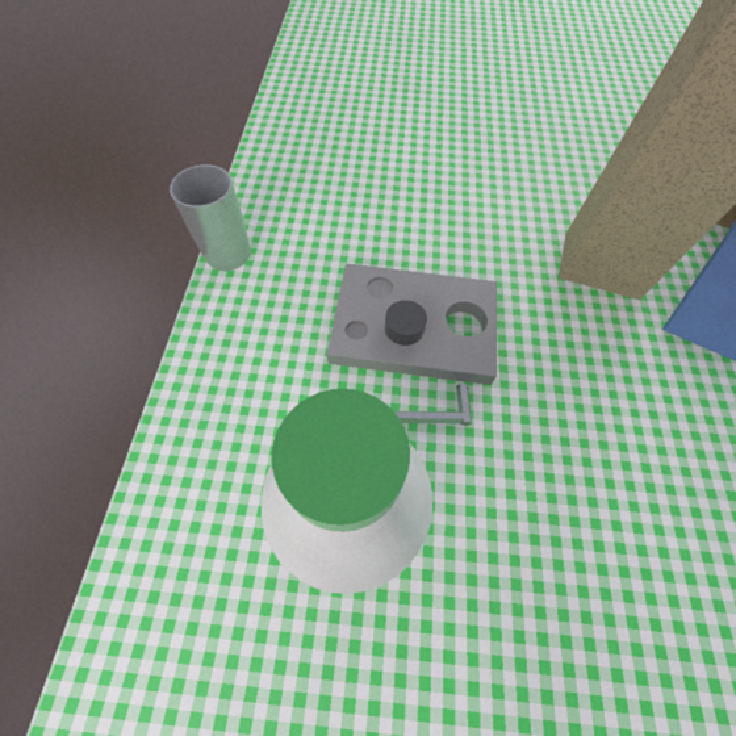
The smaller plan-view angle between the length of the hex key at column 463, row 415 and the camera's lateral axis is 0°.
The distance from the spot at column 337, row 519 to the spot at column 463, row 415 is 20.2 cm.
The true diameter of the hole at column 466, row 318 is 3.0 cm.
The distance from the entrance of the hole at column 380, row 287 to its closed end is 0.3 cm.
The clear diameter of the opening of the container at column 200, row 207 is 3.8 cm.
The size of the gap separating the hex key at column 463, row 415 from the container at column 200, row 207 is 15.8 cm.
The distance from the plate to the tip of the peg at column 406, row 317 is 1.4 cm.
